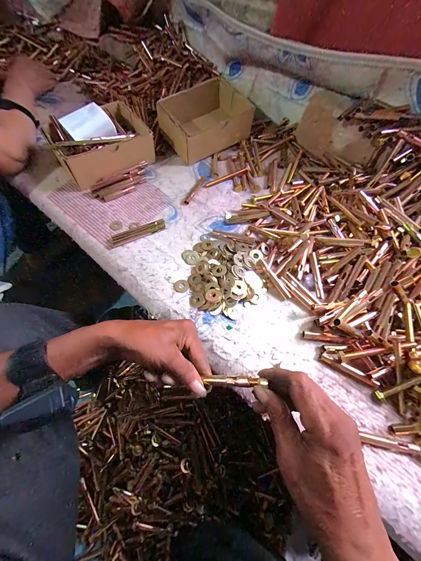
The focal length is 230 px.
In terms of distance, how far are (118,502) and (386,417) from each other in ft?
2.064

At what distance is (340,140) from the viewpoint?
0.537 m

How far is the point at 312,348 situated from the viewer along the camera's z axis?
1.201ft

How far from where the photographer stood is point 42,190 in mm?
488

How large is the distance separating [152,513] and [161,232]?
24.42 inches

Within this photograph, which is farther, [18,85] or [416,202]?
[18,85]

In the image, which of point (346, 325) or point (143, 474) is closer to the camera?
point (346, 325)

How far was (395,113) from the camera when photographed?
0.467 m

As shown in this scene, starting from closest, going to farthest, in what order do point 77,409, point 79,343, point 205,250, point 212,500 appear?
point 79,343
point 205,250
point 212,500
point 77,409

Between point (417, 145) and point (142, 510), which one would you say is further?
point (142, 510)

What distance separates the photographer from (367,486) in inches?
7.03

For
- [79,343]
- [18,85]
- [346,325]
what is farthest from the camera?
[18,85]

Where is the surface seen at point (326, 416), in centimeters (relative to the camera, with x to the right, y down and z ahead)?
(9.3, 10.9, 18.7)

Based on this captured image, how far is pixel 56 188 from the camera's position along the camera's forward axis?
493 millimetres

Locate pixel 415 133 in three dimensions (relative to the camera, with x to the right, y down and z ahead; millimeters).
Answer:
(402, -289, 459)

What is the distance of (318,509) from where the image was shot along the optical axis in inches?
6.90

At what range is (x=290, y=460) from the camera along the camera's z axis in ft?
0.641

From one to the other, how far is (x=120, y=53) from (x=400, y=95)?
753 mm

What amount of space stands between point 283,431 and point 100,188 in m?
0.504

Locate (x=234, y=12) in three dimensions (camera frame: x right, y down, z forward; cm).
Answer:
(6.2, -68.5, 59.7)

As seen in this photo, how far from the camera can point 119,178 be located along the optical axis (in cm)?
48.8

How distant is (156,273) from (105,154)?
265 millimetres

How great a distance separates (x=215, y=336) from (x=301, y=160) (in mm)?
476
